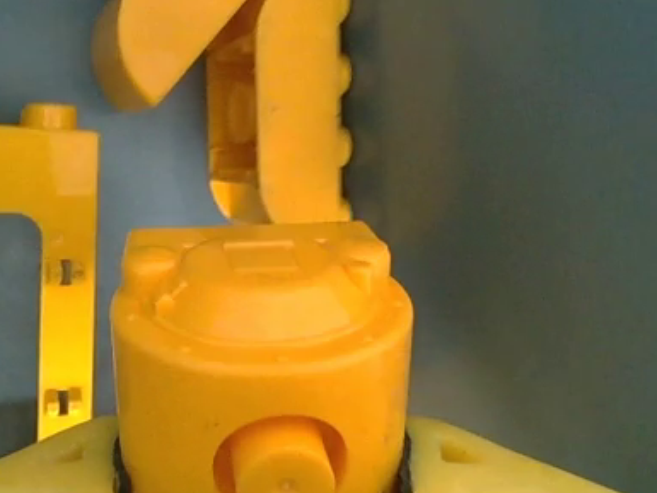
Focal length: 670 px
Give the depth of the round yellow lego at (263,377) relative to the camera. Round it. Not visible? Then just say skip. 6 cm.
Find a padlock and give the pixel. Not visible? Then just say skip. skip
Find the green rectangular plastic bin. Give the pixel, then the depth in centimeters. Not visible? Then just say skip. skip
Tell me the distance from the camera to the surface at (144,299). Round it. 7 cm.
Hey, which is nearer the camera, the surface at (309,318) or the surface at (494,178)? The surface at (309,318).
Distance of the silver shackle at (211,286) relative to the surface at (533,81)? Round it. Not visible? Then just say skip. skip
